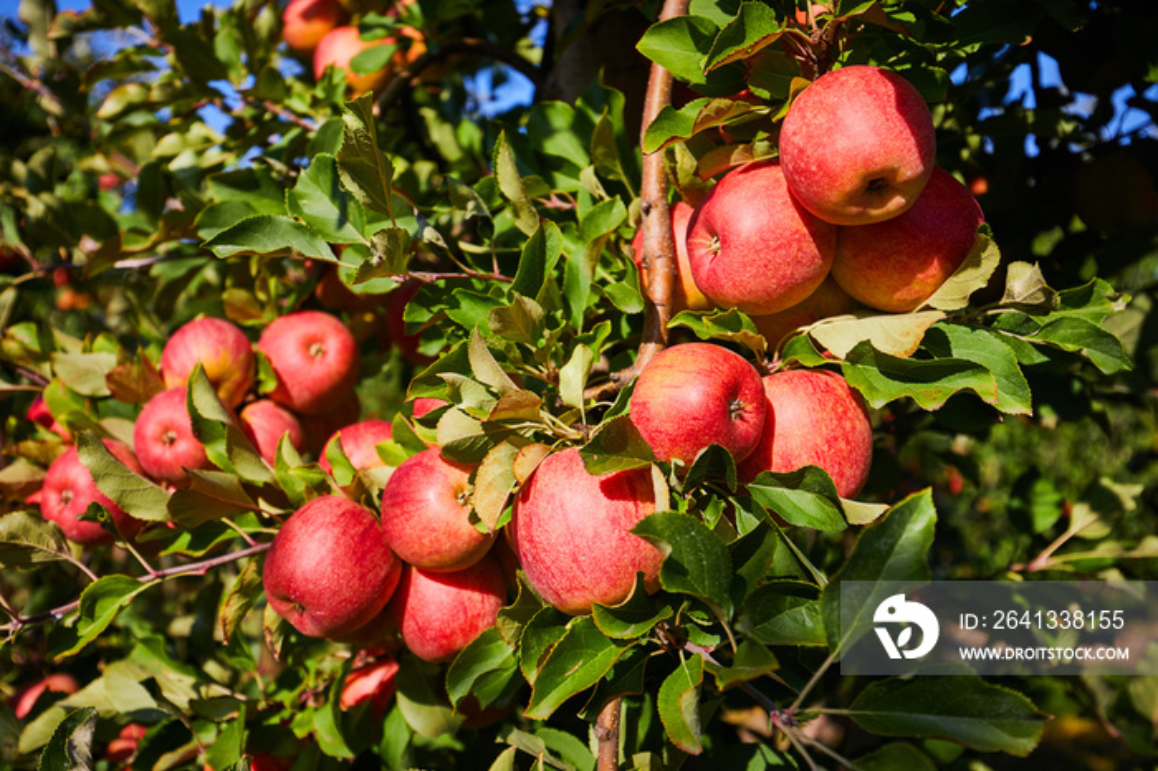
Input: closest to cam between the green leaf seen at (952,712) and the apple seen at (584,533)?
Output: Measured from the camera, the closer of the green leaf seen at (952,712) and the apple seen at (584,533) is the green leaf.
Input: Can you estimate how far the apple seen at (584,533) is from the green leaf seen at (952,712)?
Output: The green leaf seen at (952,712) and the apple seen at (584,533) sit about 18.5 cm from each other.
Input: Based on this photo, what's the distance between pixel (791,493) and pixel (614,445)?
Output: The Euclidean distance from pixel (791,493) to pixel (614,445) measures 9.3 cm.
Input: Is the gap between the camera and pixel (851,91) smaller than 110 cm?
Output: Yes
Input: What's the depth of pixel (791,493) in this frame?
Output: Pixel (791,493) is at a depth of 51.4 cm.
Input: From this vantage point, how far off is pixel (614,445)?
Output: The depth of pixel (614,445) is 50.0 cm.
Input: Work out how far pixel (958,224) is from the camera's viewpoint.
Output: The camera sees pixel (958,224) at a depth of 56.7 cm.
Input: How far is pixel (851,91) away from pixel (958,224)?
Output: Going straight from pixel (851,91) to pixel (958,224) covers 10.2 cm.
